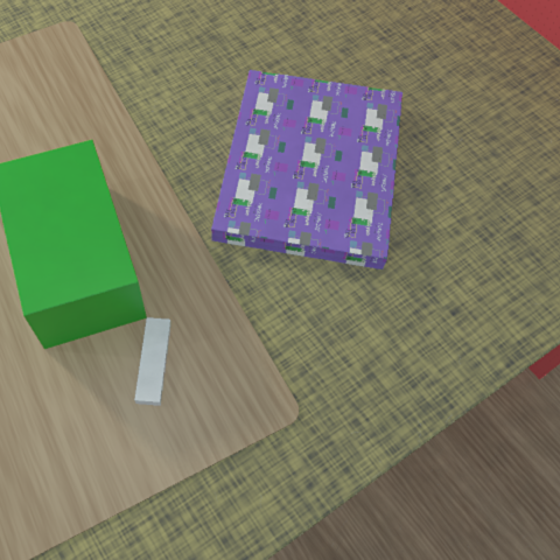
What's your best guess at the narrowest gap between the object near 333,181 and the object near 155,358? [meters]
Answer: About 0.11 metres
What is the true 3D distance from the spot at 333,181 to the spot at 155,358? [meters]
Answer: About 0.29 metres
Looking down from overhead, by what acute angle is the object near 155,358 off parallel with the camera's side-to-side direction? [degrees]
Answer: About 88 degrees
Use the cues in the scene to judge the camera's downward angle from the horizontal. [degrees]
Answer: About 62 degrees
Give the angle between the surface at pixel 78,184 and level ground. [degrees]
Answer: About 0 degrees
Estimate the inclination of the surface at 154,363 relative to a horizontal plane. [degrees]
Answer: About 0 degrees
